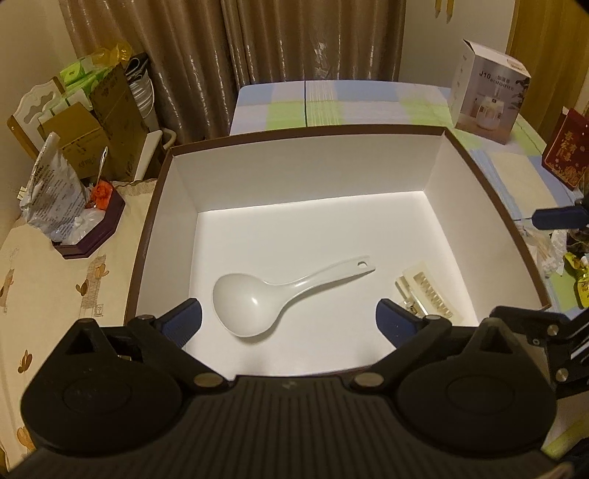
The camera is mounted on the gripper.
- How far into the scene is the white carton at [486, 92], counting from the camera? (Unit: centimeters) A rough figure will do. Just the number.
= 37
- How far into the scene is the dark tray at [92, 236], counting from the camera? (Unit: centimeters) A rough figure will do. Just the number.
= 68
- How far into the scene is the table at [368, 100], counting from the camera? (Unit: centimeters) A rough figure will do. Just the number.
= 53
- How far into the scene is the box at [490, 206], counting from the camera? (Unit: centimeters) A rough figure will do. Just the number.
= 23
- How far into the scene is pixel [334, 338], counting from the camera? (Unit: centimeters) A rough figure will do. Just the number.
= 27
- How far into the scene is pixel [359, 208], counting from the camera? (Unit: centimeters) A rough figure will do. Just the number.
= 36
